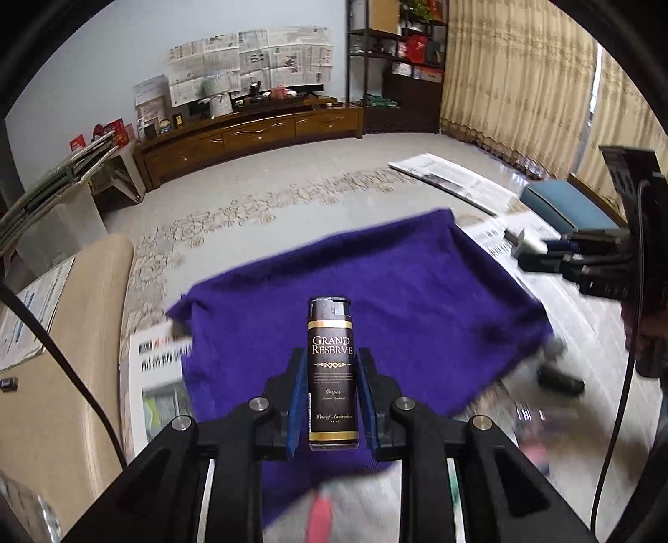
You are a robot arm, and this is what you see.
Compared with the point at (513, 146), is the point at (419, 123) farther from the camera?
Yes.

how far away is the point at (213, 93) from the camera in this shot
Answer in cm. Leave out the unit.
125.7

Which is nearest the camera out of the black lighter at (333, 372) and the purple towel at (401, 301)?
black lighter

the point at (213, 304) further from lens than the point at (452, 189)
No.

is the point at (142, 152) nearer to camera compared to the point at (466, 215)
No.

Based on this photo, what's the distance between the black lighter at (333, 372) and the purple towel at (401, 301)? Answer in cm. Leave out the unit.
16.8

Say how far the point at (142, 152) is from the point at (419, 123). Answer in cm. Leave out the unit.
253.6

